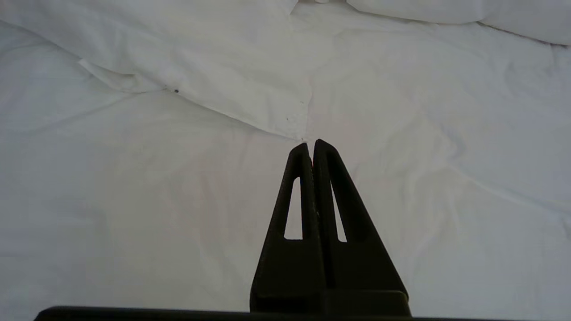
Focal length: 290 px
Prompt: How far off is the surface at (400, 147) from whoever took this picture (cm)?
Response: 34

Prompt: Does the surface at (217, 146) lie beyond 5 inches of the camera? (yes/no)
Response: Yes.

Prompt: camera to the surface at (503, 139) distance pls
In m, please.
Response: 0.39

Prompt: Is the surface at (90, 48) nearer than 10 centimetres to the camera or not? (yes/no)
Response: No.

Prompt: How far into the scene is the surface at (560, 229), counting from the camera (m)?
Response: 0.33

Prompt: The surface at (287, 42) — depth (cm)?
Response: 37

